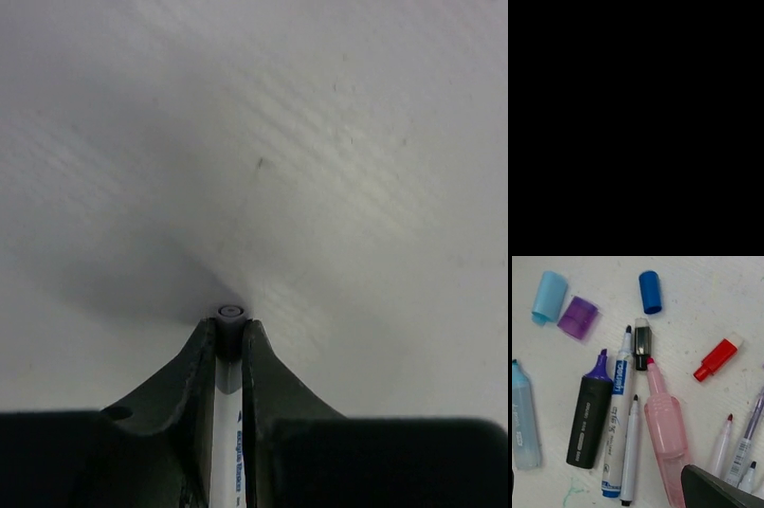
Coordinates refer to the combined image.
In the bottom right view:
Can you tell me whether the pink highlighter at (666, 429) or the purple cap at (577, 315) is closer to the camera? Should be the pink highlighter.
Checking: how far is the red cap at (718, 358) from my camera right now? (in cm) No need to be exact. About 22cm.
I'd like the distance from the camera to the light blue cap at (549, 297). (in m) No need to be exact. I'd say 0.27m.
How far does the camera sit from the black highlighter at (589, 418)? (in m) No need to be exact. It's 0.25m away.
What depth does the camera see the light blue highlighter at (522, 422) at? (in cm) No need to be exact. 27cm, roughly.
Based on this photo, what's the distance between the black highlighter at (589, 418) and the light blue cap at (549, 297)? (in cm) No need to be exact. Somewhere around 11cm.
